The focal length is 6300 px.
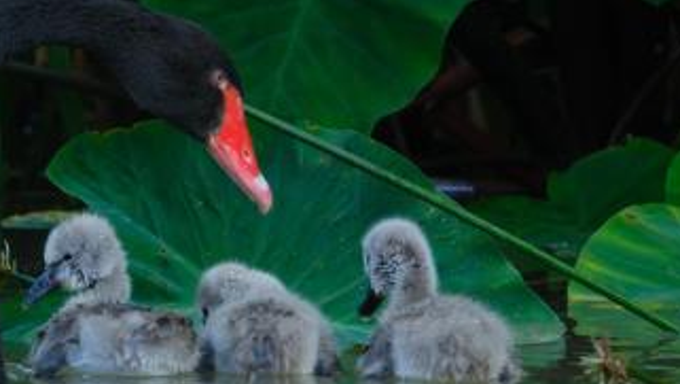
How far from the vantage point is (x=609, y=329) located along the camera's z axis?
36.4 feet

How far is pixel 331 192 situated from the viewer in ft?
37.1

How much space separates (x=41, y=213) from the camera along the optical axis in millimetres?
13014

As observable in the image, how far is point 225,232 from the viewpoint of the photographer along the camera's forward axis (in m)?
11.4

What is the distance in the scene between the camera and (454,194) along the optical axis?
14.1 meters

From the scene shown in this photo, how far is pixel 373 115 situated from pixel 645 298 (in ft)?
2.69

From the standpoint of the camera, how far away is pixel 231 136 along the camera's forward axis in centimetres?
1002

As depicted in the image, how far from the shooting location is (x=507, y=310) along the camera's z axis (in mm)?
10871

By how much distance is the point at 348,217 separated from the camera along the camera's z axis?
1128 cm

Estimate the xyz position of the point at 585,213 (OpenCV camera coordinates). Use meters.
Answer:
(0.50, 0.04, 12.95)

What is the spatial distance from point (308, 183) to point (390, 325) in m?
1.22

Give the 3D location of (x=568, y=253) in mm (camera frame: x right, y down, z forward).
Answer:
(455, 122, 12531)

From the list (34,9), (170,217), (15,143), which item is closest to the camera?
(34,9)

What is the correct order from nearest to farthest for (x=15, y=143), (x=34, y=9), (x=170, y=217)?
(x=34, y=9)
(x=170, y=217)
(x=15, y=143)

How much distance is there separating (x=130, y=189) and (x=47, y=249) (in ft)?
1.95

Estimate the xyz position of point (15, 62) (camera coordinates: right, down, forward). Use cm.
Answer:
(-75, -30, 1448)

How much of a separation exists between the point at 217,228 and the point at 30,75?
277cm

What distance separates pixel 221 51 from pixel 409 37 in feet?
7.59

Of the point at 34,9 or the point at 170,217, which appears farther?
the point at 170,217

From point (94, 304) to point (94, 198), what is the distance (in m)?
1.02

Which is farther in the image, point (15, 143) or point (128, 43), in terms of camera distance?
point (15, 143)

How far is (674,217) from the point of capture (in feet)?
38.0

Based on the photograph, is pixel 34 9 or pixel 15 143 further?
pixel 15 143
